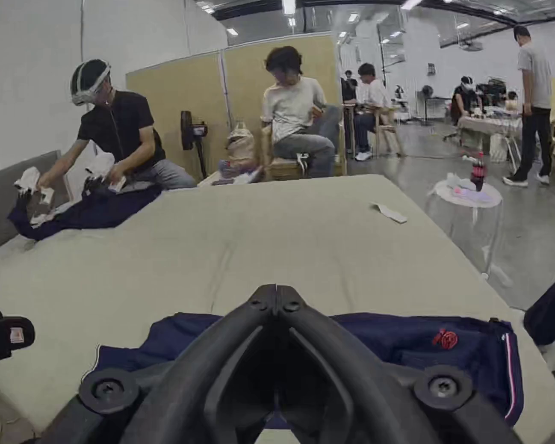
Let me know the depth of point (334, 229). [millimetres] That's 686 mm.
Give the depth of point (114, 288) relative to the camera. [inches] Around 20.5 in.
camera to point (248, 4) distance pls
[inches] Its depth is about 187.7 in.
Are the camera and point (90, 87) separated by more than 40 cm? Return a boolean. True
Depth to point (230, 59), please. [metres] Its depth is about 1.746 m.
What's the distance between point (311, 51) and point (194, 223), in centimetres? Approximately 166.7 cm.
